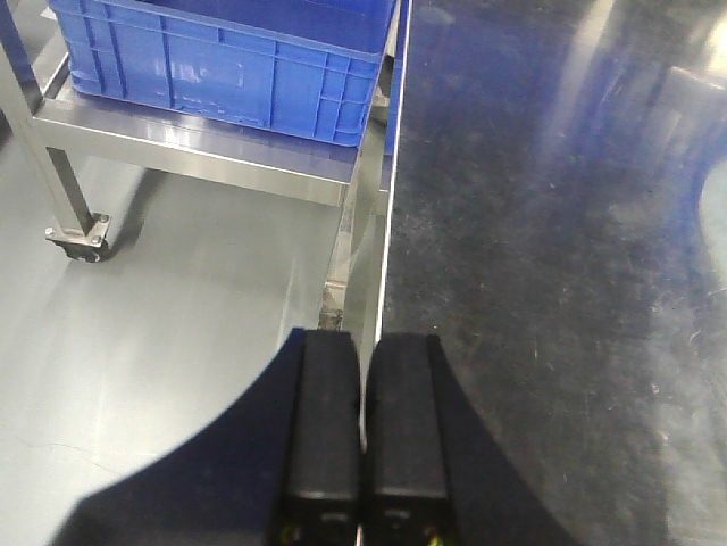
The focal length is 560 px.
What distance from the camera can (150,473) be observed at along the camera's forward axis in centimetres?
7.1

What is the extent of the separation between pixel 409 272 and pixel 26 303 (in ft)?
3.28

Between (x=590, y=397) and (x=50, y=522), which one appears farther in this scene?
(x=50, y=522)

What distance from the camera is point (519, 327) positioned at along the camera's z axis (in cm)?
25.5

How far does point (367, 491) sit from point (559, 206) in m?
0.25

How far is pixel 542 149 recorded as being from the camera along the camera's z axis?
318 mm

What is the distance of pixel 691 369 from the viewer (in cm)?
26.1

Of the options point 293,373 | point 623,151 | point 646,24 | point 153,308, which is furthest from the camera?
point 153,308

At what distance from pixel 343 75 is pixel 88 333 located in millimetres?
672

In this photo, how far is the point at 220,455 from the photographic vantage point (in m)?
0.08

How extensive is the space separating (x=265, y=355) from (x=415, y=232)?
0.85 metres

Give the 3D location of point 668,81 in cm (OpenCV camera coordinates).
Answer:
(20.8, -10.7, 37.3)

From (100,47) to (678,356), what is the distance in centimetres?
72.3

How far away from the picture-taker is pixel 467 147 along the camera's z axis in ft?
1.01

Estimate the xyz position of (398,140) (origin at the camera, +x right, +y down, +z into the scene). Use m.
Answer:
(0.026, -0.057, 0.304)

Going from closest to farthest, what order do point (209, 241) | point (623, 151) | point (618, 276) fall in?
point (618, 276) → point (623, 151) → point (209, 241)

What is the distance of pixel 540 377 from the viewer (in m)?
0.24

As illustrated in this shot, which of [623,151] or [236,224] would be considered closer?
[623,151]

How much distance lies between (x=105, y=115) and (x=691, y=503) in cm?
77.5

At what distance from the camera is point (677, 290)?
284 millimetres

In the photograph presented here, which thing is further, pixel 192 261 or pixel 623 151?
pixel 192 261

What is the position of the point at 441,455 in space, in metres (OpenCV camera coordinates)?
(0.014, 0.031, 0.084)

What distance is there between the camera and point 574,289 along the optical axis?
0.894ft
